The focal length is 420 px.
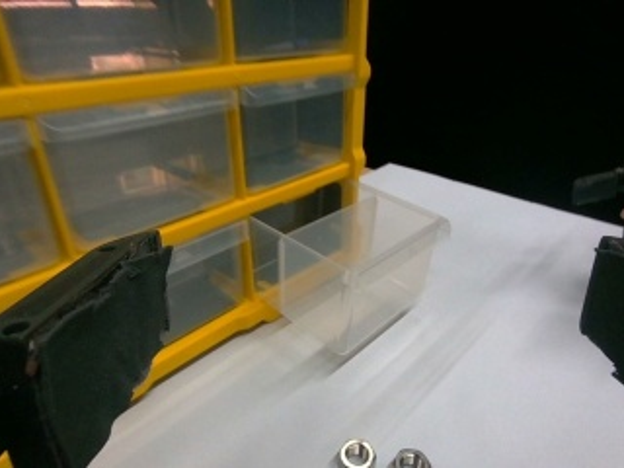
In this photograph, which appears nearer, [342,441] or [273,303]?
[342,441]

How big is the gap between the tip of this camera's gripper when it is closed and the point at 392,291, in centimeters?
22.8

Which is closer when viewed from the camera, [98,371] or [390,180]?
[98,371]

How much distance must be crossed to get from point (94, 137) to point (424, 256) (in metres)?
0.250

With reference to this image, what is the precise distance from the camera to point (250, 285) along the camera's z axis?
36.6cm

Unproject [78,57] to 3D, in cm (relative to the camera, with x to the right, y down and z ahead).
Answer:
(-12.3, -9.4, 23.0)

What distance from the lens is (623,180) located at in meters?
0.370

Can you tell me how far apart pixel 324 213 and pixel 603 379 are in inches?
11.04

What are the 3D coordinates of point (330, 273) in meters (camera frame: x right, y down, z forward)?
(0.013, 0.027, 0.286)

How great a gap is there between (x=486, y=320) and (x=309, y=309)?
17.3 centimetres

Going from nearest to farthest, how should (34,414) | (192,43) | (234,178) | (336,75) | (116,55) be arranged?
(34,414) < (116,55) < (192,43) < (234,178) < (336,75)

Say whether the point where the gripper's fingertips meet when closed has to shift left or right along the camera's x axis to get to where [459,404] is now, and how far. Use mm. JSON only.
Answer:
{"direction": "right", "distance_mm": 91}

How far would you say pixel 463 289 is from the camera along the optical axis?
16.54 inches

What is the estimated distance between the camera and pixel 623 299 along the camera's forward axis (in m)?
0.078

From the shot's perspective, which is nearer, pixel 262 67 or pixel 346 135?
pixel 262 67

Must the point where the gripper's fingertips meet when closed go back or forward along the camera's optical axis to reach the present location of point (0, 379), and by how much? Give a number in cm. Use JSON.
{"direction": "back", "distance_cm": 5.5}

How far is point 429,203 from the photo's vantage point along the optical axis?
1.959 ft

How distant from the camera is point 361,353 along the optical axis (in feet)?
1.135

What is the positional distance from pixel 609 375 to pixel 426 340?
144mm

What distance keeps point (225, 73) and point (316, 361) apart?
22.4 cm

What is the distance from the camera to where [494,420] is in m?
0.288

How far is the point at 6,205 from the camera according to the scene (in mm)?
225

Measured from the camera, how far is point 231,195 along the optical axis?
32.0 centimetres

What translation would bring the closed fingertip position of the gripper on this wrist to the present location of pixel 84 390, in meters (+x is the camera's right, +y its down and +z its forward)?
(-0.051, 0.017, -0.046)

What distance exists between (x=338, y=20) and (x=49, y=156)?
0.758ft

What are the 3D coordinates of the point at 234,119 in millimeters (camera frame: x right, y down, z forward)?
(-53, -79, 297)

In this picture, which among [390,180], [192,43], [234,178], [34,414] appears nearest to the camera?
[34,414]
